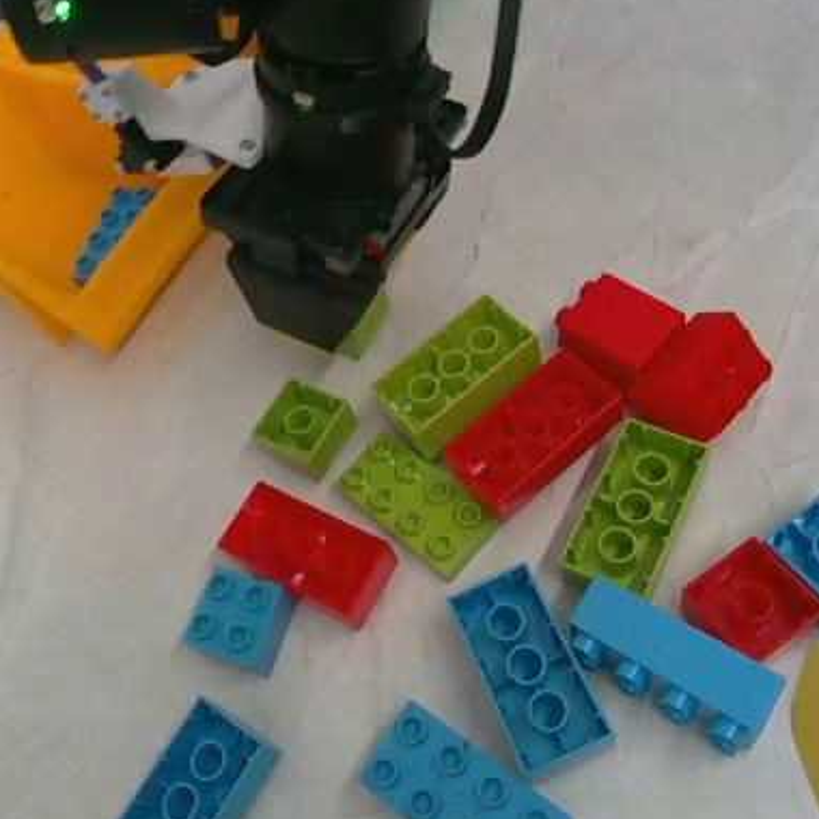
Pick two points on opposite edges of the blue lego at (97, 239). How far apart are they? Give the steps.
True size: about 5.9 cm
Opposite edges: (73, 271), (140, 186)
Size in pixels = sqrt((140 - 73)^2 + (271 - 186)^2) = 108 px
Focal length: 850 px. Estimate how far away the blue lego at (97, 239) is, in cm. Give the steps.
Depth = focal length * true size / size in pixels = 850 * 5.9 / 108 = 46.4 cm
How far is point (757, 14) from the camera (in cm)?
45.1
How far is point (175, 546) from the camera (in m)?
0.367
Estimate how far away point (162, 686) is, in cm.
33.4
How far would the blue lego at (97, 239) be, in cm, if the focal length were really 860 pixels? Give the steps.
Depth = focal length * true size / size in pixels = 860 * 5.9 / 108 = 47.0 cm
